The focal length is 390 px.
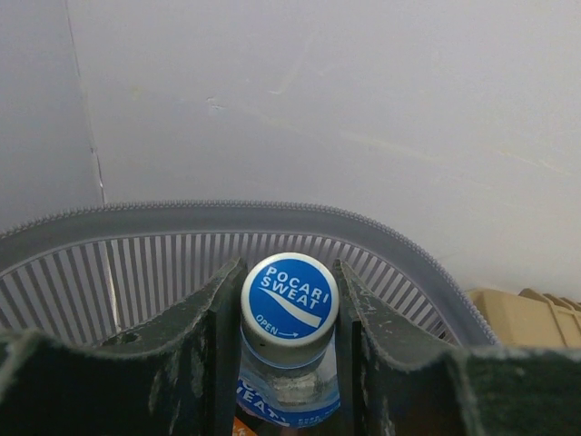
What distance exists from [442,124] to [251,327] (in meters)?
0.219

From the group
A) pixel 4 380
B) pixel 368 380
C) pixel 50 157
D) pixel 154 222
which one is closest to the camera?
pixel 4 380

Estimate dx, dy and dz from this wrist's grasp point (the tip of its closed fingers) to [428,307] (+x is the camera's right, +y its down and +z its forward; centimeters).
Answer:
(7.7, 3.2, 6.6)

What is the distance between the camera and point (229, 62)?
26.7cm

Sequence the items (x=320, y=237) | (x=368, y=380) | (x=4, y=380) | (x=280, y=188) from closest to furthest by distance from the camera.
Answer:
(x=4, y=380), (x=368, y=380), (x=320, y=237), (x=280, y=188)

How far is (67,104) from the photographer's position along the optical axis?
0.280m

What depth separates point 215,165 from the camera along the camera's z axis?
0.319m

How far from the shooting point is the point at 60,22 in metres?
0.254

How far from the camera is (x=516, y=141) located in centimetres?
26.6

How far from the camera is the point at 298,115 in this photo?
0.926ft

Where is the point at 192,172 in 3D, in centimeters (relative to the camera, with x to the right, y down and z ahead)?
(-8.0, -3.8, 32.7)

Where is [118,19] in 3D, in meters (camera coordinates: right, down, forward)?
(-0.112, -0.130, 0.260)

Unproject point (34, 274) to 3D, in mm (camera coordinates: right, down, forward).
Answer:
(-123, 27, 192)

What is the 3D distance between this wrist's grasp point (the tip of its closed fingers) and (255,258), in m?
0.096

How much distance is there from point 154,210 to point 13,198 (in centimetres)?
10.6

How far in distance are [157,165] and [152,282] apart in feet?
0.415

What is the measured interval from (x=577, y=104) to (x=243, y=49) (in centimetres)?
22.1

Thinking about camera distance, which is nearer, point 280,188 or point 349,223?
point 349,223

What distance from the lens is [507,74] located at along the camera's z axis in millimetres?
242

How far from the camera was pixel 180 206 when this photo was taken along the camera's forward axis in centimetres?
21.6

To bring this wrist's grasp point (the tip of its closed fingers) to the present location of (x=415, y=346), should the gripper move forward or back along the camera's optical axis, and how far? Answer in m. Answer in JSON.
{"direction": "back", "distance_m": 0.080}

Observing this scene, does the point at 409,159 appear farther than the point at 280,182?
No

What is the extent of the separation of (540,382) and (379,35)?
0.814 feet

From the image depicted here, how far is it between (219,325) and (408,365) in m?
0.060

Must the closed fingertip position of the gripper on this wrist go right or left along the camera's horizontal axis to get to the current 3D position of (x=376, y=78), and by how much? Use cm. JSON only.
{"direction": "right", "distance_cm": 5.6}

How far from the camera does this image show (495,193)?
294 millimetres

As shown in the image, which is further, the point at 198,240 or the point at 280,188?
the point at 280,188
